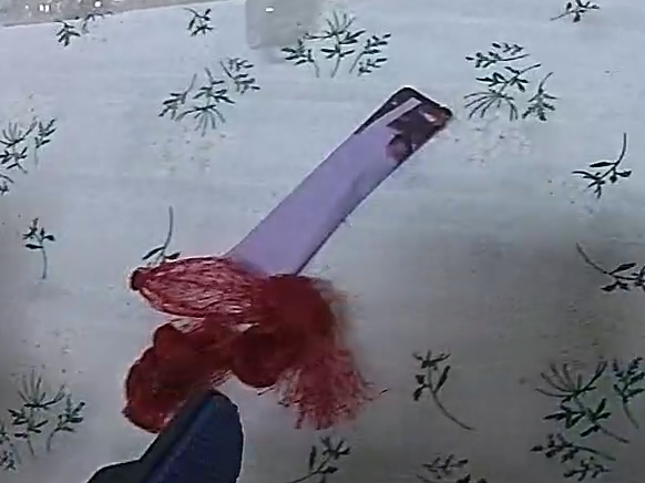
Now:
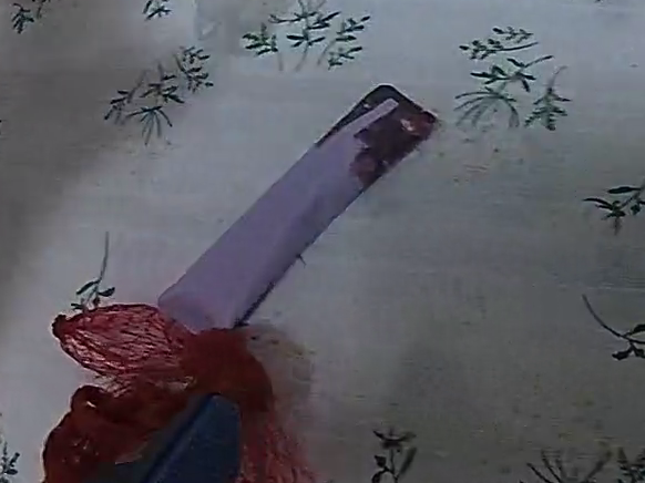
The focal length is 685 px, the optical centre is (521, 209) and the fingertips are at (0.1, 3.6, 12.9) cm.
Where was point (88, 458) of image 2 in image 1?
[167, 385]
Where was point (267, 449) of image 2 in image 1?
[326, 372]
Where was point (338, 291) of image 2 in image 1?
[377, 247]
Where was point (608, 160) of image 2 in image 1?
[589, 142]
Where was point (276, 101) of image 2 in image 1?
[315, 101]
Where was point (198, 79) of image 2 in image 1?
[246, 83]
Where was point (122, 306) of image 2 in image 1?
[194, 261]
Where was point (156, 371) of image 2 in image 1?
[224, 315]
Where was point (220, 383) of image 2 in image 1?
[280, 322]
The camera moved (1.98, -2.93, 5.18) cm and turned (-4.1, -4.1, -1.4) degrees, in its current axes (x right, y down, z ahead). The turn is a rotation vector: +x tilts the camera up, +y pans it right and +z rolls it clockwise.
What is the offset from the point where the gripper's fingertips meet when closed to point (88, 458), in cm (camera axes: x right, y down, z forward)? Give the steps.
Same point in image 1: (167, 385)
Lens distortion: too large to triangulate
Depth by eye: about 15.1 cm
Right of the camera: about -11.9 cm
Down from the camera: about 6.8 cm
From the fingertips = (right, down, depth) - fingertips = (-11.9, 6.8, 15.1) - (0.1, 3.6, 12.9) = (-12.0, 3.2, 2.2) cm
Between the fingers? no
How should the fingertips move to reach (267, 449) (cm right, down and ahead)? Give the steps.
Same point in image 1: (326, 372)
Lens distortion: too large to triangulate
Depth by eye: about 16.4 cm
Right of the camera: about -6.7 cm
Down from the camera: about 6.3 cm
From the fingertips = (right, down, depth) - fingertips = (-6.7, 6.3, 16.4) - (0.1, 3.6, 12.9) = (-6.8, 2.7, 3.5) cm
Between the fingers? no
